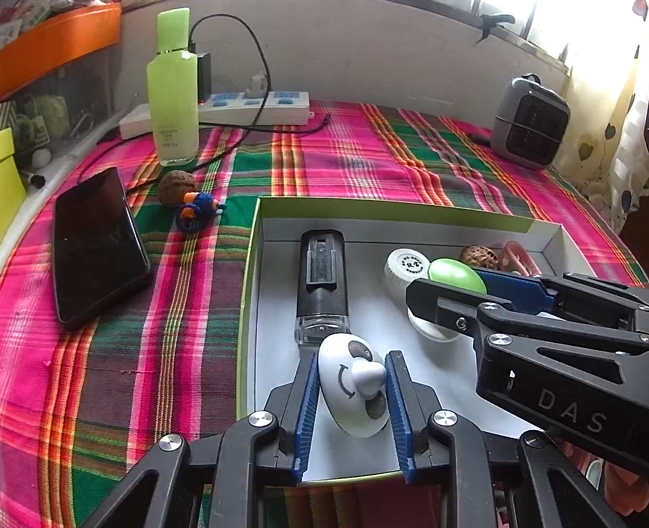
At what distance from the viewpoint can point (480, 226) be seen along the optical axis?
19.6cm

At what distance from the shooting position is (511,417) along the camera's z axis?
12.3 cm

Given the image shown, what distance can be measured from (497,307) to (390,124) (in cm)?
36.3

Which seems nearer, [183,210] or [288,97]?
[183,210]

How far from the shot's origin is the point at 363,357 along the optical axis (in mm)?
117

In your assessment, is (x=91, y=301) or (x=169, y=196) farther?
(x=169, y=196)

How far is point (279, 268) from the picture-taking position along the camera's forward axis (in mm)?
180

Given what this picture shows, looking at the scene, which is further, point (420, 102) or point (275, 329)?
point (420, 102)

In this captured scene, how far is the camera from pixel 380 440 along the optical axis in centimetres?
11.7

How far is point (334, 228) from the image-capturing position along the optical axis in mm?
190

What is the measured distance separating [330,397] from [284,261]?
3.87 inches

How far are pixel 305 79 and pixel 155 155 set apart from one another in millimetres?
319

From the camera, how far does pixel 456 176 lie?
29.8cm

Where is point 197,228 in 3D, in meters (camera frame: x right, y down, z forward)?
(-0.089, -0.025, 0.198)

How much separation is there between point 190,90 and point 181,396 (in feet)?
0.82

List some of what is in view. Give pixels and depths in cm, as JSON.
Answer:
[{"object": "black phone", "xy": [96, 245], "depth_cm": 16.9}, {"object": "power strip", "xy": [253, 105], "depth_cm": 32.4}, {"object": "green bottle", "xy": [173, 93], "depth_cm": 21.4}, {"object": "white smiley-face toy", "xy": [354, 385], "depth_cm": 10.6}]

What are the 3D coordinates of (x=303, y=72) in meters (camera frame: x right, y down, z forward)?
(-0.044, -0.339, 0.458)

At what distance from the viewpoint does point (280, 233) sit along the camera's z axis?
0.19 m
